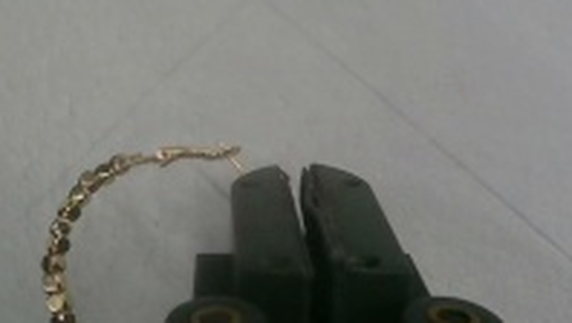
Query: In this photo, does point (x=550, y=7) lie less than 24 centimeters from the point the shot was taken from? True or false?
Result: true
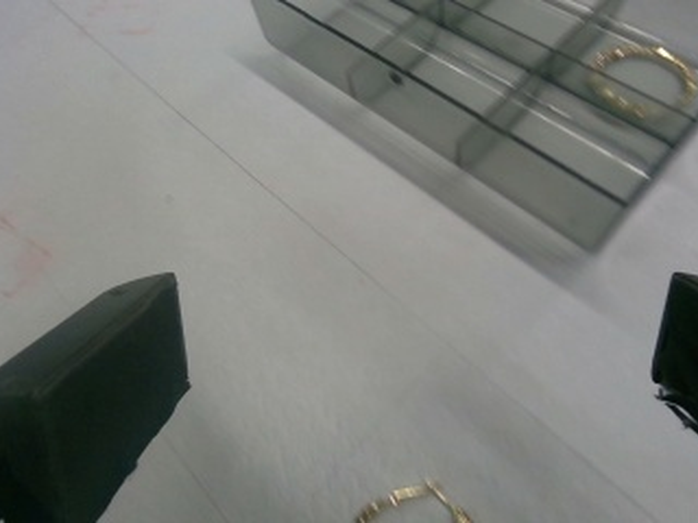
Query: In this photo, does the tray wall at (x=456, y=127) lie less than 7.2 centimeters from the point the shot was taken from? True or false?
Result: false
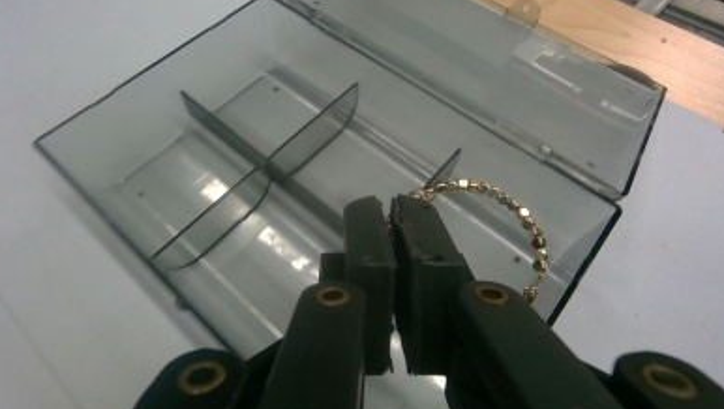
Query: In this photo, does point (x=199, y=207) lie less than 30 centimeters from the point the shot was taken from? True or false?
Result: true
